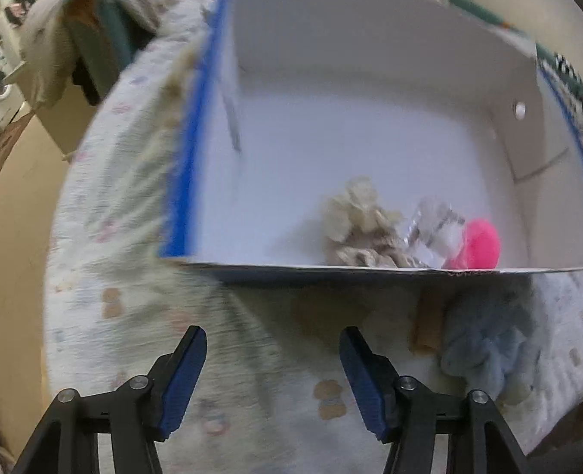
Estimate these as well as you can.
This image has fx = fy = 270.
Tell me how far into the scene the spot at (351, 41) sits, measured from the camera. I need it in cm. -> That's 19.8cm.
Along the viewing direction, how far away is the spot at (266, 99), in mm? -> Somewhere near 229mm.
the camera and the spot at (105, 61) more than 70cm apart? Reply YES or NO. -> NO
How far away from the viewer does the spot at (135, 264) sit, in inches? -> 6.9in.
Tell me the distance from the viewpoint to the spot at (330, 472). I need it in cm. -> That's 11.7cm.
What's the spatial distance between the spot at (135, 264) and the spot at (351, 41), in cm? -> About 27.4cm.
